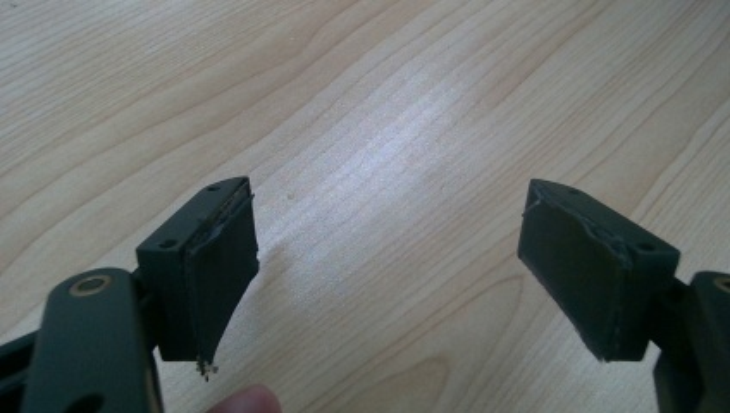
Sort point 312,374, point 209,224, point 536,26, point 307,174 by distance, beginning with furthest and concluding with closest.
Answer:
point 536,26
point 307,174
point 312,374
point 209,224

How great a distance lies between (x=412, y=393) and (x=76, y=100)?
0.521 feet

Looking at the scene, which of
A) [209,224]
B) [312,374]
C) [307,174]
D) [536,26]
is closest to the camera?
[209,224]

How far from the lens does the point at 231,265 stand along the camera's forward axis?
0.088 m

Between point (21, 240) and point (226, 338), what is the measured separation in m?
0.075

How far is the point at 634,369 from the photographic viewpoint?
12.6 cm

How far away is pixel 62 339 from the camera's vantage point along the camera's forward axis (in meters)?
0.056

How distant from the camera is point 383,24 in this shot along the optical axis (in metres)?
0.162

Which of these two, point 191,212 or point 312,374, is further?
point 312,374

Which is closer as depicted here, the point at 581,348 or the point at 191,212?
the point at 191,212

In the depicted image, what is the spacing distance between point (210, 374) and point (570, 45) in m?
0.195

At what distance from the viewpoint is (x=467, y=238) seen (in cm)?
13.5

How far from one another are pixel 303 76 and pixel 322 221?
61mm

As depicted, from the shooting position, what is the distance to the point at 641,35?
17.3 centimetres

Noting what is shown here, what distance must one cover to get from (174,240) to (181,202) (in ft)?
0.215

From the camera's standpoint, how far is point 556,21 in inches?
6.74

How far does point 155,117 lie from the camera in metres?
0.139

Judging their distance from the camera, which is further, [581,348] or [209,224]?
[581,348]

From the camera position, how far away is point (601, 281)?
0.076 metres

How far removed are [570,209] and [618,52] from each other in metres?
0.129

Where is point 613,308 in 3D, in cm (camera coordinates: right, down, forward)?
(5.0, 2.0, 7.3)

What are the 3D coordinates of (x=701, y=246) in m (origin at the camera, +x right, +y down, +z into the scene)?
(0.130, 0.016, 0.142)

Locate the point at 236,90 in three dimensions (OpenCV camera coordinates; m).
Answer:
(-0.049, -0.045, 0.145)
